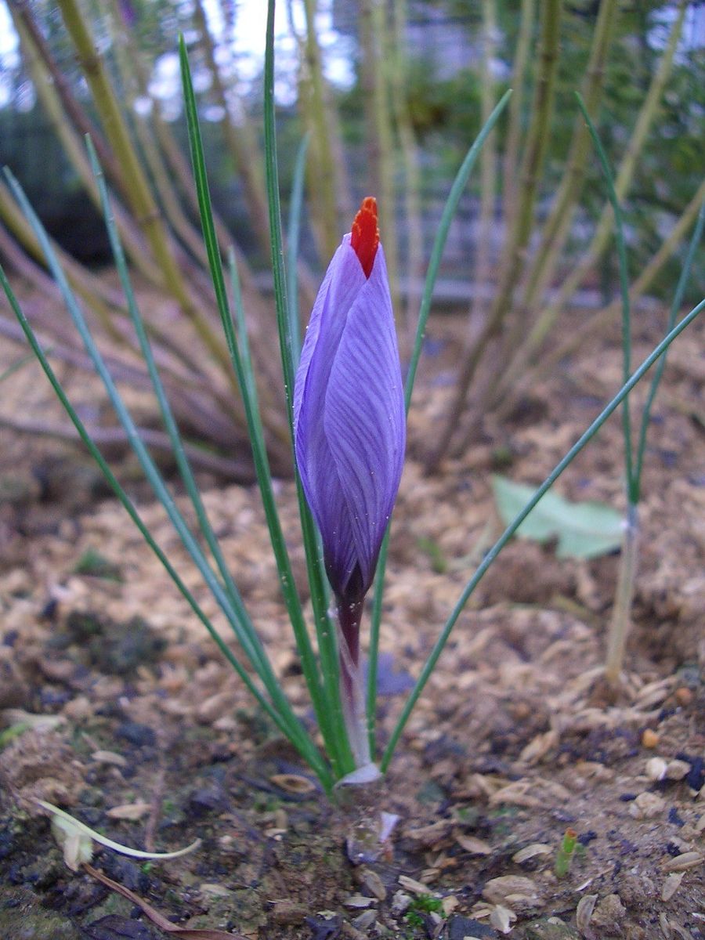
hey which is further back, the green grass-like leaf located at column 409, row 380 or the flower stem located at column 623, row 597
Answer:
flower stem
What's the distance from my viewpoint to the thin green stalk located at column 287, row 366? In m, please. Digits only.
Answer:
0.156
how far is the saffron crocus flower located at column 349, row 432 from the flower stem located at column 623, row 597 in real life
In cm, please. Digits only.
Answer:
8.0
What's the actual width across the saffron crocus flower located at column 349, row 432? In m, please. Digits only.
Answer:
0.013
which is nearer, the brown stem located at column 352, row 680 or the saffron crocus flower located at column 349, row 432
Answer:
saffron crocus flower
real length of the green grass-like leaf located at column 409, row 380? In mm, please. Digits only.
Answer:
97
